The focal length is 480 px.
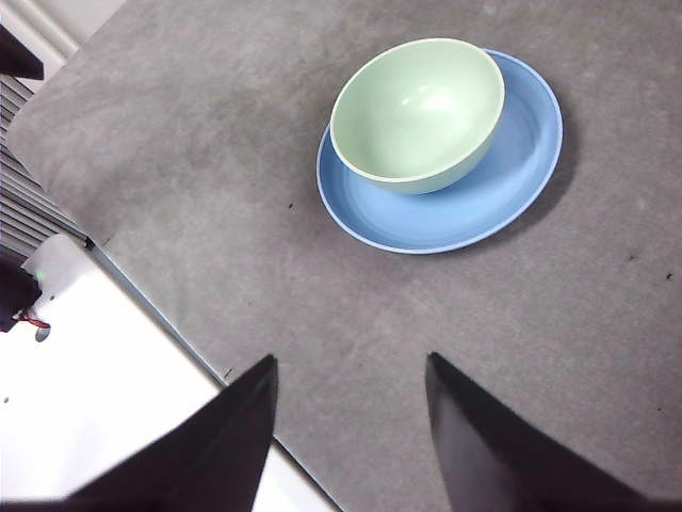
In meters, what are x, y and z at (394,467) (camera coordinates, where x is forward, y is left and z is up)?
(0.323, -0.030, -0.143)

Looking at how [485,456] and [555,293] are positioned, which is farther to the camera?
[555,293]

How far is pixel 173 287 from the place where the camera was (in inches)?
17.75

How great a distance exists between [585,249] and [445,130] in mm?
149

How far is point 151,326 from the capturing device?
438 mm

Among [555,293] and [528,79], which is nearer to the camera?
[555,293]

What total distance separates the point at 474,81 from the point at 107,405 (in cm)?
41.0

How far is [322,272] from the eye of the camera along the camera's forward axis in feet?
1.330

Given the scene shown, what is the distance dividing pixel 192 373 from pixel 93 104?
41.3cm

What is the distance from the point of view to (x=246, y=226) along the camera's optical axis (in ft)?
1.484

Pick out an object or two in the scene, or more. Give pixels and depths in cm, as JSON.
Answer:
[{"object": "plate", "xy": [513, 172], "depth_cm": 37.9}, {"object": "bowl", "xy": [418, 112], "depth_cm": 41.9}]

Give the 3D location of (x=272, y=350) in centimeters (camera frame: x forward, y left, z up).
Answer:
(39.0, 6.3, -7.8)

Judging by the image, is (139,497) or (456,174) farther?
(456,174)

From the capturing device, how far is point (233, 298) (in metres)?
0.423

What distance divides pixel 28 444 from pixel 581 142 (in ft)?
1.762

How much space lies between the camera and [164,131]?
0.549 m

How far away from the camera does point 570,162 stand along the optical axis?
371 mm

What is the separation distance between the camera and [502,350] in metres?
0.331
